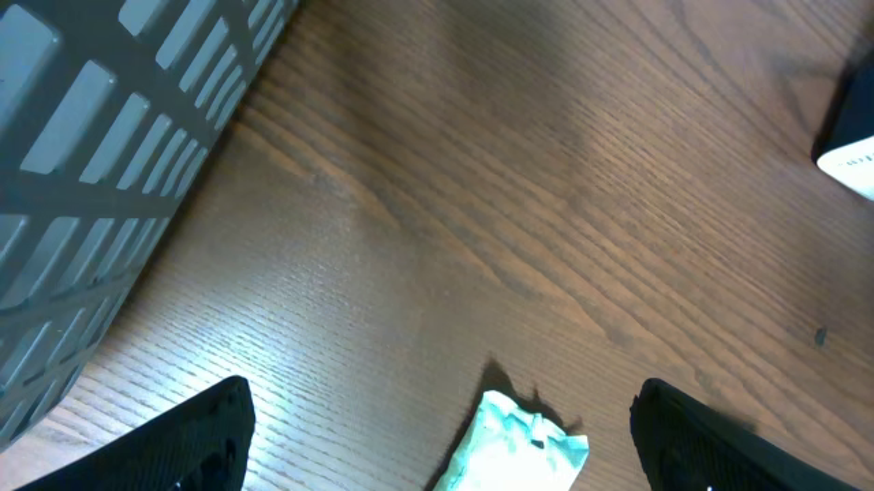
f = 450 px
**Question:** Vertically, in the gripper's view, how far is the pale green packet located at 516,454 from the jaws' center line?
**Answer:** down: 15.7 cm

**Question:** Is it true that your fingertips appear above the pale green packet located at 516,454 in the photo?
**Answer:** yes

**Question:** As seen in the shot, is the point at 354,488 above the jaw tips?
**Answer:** no

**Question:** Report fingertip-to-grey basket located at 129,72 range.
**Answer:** 10.7 cm

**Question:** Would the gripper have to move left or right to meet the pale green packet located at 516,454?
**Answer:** right

